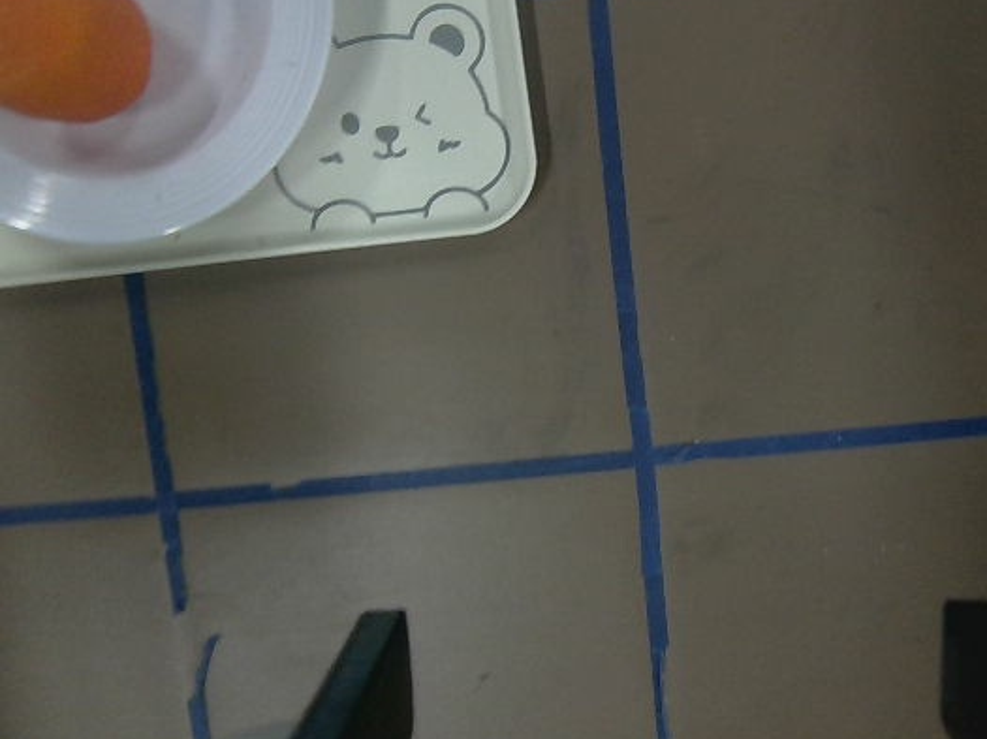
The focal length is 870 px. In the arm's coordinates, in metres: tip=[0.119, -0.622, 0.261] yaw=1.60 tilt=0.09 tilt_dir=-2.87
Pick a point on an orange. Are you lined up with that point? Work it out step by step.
Orange: pixel (72, 29)
Spot straight below the gripper: (643, 410)
Offset right in the picture ≈ -0.238 m
Offset up in the picture ≈ 0.176 m
Picture right, in the arm's axes = (cos(yaw), sin(yaw)) = (cos(1.60), sin(1.60)) = (-0.029, 1.000)
Picture up, in the arm's axes = (-sin(yaw), cos(yaw)) = (-1.000, -0.029)
Move = offset right * picture right + offset up * picture up = -0.238 * (-0.029, 1.000) + 0.176 * (-1.000, -0.029) = (-0.169, -0.243) m
Goal = tip + move = (0.119, -0.622) + (-0.169, -0.243) = (-0.050, -0.865) m
Distance to move = sqrt((-0.169)^2 + (-0.243)^2) = 0.296 m
Lined up (within 0.02 m)? 0.296 >= 0.02, so no
